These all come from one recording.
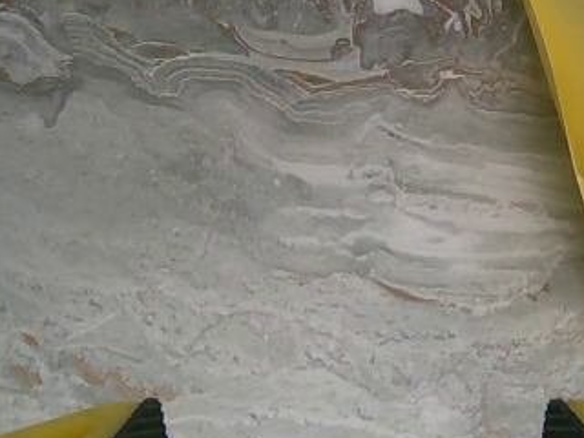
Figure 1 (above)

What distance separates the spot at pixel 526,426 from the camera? 26.3 centimeters
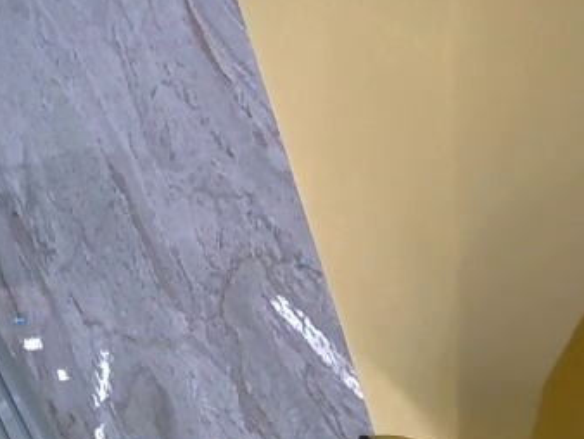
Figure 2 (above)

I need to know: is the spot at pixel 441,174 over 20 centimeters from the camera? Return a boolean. false
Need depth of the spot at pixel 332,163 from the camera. 11.3 centimeters
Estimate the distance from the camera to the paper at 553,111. 8.1 centimeters
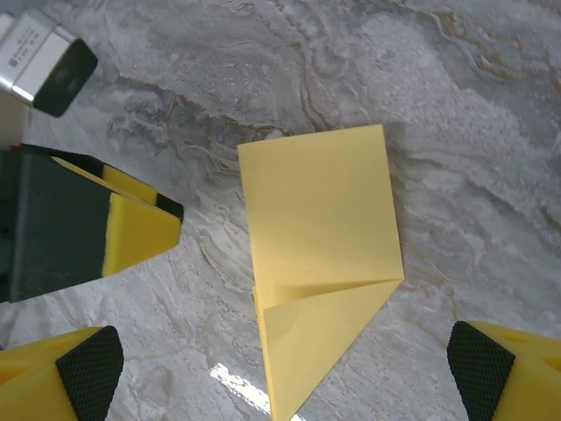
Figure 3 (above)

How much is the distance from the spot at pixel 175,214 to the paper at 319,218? 10.2 centimeters
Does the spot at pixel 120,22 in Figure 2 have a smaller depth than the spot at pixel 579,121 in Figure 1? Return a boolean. true
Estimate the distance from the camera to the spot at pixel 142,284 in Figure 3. 30.8 centimeters
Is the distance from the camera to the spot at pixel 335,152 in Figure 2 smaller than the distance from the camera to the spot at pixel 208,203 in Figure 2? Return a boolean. true
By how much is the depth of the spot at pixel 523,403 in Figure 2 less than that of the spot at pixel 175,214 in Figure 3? 15.2 centimeters
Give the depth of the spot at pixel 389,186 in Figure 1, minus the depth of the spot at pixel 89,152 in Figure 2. 6.5 centimeters
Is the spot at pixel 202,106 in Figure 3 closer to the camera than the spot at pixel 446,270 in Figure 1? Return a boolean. false
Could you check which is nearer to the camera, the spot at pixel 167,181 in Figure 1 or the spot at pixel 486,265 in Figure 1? the spot at pixel 167,181 in Figure 1
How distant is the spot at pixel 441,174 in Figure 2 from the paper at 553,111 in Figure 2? 1.9 centimeters
